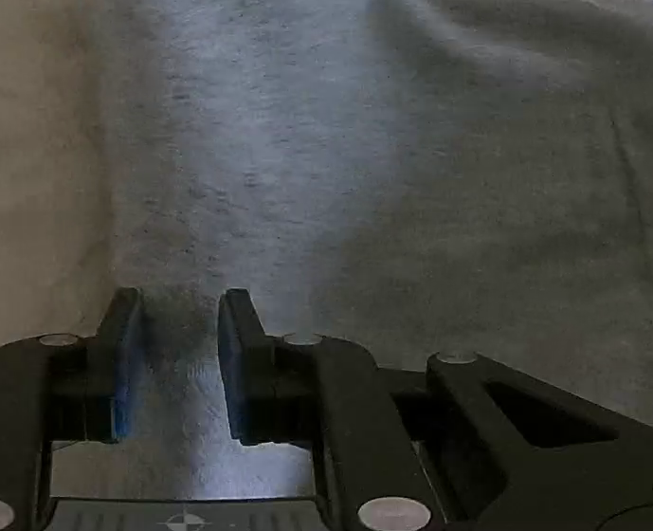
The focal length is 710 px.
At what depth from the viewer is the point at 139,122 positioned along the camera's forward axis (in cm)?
17.0

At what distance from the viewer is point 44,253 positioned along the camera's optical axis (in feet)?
0.577

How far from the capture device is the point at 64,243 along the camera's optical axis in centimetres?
17.9

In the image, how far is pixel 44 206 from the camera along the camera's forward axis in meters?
0.179

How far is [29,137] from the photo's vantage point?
0.594ft

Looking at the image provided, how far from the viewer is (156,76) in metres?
0.174

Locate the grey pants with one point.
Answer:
(427, 177)

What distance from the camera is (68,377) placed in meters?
0.100

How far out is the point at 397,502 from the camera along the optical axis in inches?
2.74

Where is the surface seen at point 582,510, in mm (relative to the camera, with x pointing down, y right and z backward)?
(26, 27, -67)
